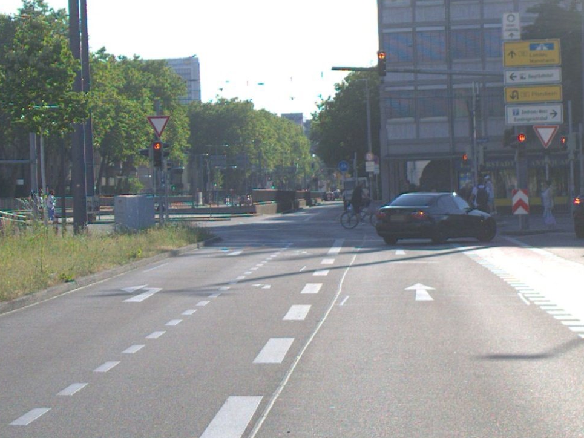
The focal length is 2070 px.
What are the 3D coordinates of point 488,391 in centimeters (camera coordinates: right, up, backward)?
(150, -131, -1596)

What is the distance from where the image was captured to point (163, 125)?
68.0 m

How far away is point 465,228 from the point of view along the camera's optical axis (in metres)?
56.6

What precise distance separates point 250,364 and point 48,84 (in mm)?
30280

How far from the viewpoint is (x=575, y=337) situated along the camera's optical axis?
70.0ft

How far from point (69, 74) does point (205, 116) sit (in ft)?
65.2

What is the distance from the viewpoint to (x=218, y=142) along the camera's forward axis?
67.9 meters

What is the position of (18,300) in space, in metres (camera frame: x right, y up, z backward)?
(-3.49, -1.04, -26.40)

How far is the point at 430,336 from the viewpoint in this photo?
2167cm

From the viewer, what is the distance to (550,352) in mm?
19675

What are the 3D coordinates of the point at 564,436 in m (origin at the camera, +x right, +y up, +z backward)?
(1.71, -1.36, -13.14)

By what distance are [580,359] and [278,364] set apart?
2810 millimetres

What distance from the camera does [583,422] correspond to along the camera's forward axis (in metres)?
13.9

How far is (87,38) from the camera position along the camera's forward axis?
160ft

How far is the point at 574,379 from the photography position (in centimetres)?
1696
